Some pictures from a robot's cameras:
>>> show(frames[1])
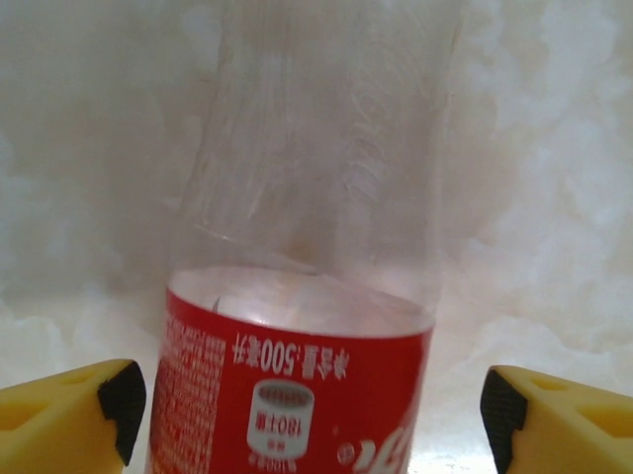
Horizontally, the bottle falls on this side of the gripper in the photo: left
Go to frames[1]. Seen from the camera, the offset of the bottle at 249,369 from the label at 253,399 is 0.1 centimetres left, 0.5 centimetres up and 0.0 centimetres forward.
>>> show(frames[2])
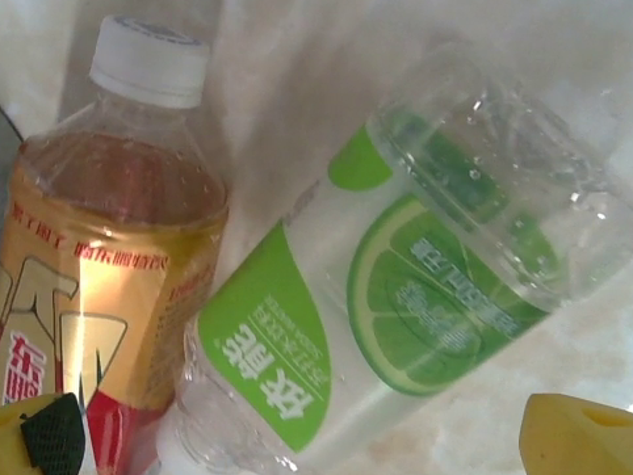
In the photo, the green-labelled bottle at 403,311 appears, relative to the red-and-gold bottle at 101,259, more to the right.
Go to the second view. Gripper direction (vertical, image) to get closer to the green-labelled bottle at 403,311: up.
